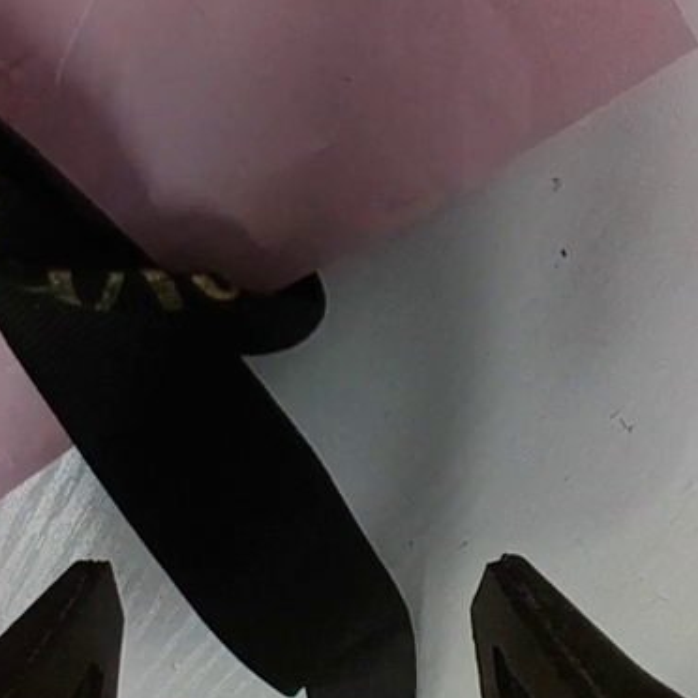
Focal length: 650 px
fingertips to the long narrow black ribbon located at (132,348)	48 mm
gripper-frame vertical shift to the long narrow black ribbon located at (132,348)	up by 31 mm
